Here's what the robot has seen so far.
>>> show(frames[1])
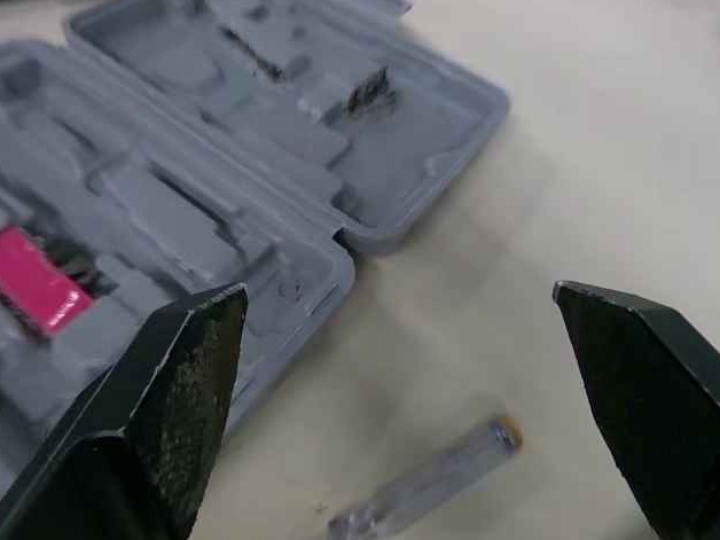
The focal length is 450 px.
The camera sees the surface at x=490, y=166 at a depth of 21.1 centimeters.
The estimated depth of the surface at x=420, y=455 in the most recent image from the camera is 14.3 centimeters.
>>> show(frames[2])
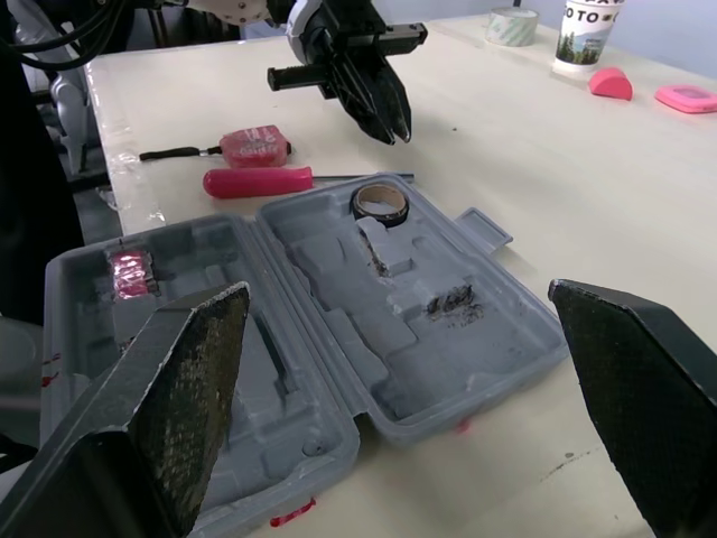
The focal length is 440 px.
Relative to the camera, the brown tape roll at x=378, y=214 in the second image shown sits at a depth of 31.4 centimeters.
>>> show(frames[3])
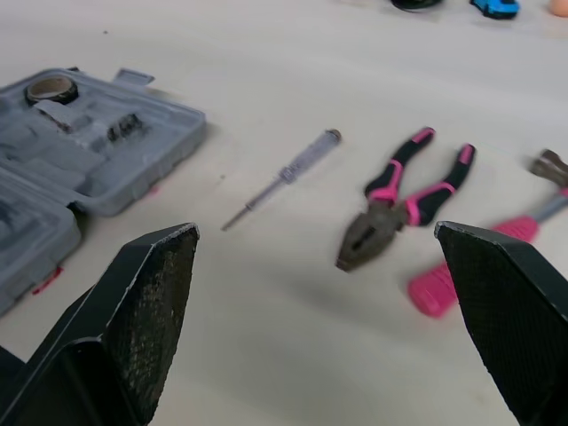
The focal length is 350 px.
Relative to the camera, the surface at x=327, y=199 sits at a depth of 23.8 centimeters.
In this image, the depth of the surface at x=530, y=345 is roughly 6.4 centimeters.
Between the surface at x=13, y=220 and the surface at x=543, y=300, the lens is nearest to the surface at x=543, y=300.
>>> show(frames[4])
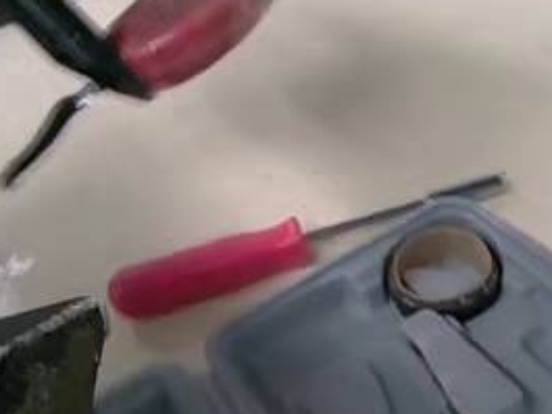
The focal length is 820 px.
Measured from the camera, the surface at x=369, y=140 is 39.5 centimeters away.
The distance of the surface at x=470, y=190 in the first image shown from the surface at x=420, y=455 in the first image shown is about 11.7 centimeters.
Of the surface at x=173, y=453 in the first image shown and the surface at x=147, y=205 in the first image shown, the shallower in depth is the surface at x=173, y=453 in the first image shown.
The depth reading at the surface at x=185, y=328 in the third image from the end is 7.0 centimeters.
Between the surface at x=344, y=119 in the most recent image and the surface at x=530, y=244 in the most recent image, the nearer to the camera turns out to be the surface at x=530, y=244 in the most recent image.
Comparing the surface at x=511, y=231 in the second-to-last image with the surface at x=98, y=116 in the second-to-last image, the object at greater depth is the surface at x=98, y=116 in the second-to-last image.
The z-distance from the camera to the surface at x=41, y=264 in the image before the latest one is 19.1 centimeters.
